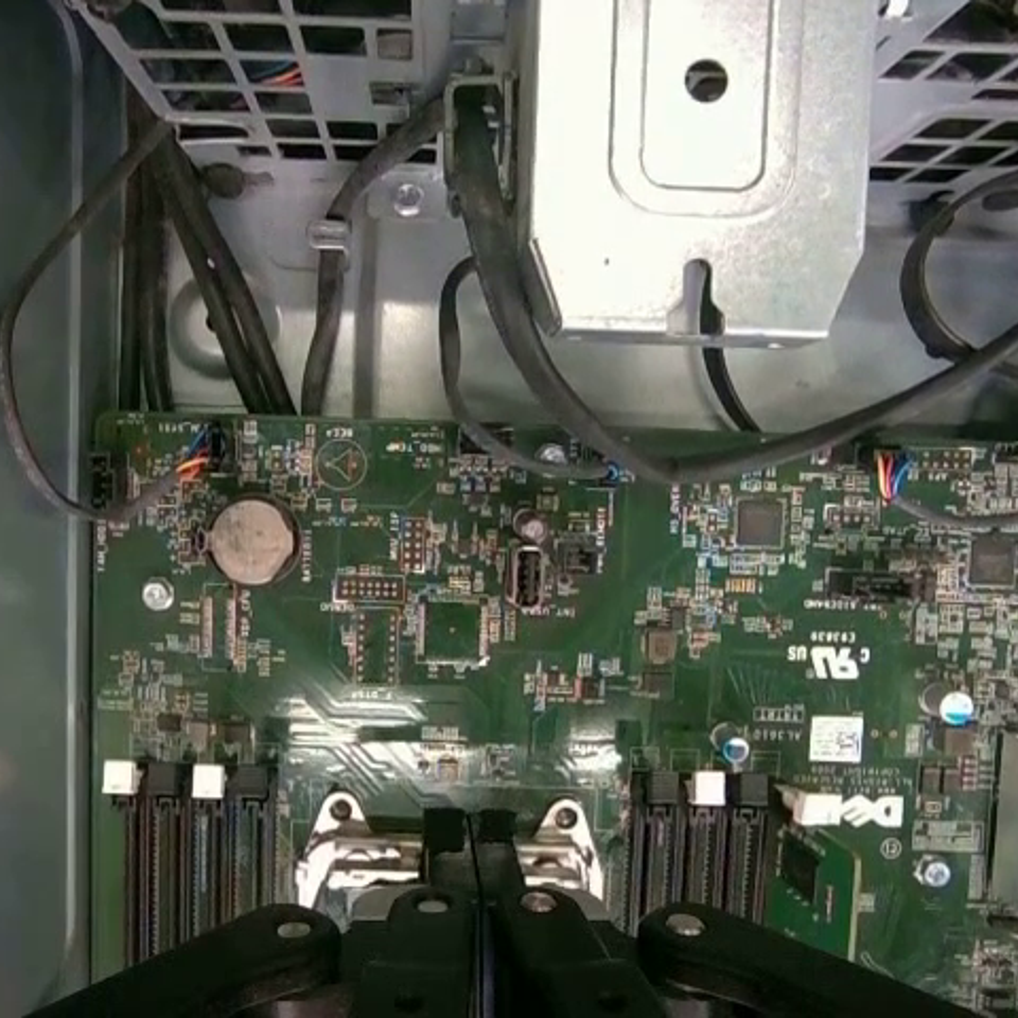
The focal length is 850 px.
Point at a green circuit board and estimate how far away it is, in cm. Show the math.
Pixel: (416, 667)
Edges: (95, 691), (1008, 729)
Apparent size = √((1008 − 95)² + (729 − 691)²) = 914 px
True size ≈ 22.7 cm
Depth = focal length × true size ÷ apparent size = 850 × 22.7 ÷ 914 = 21.1 cm
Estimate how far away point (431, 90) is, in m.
0.16
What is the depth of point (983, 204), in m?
0.21
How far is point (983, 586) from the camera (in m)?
0.20
